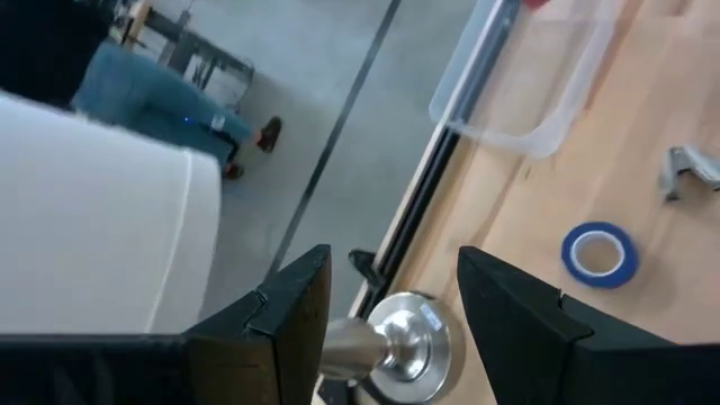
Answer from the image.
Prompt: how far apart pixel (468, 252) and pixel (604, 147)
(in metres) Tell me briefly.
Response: ~0.4 meters

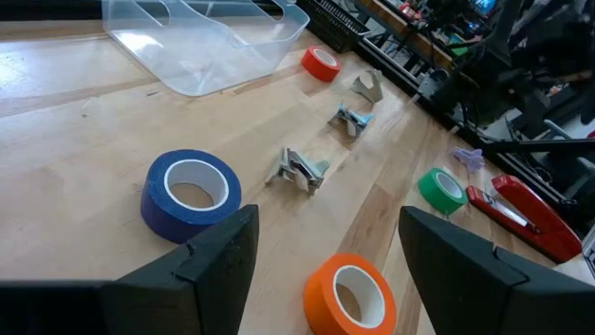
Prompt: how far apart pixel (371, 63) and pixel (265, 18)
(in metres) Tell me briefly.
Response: ~0.3 meters

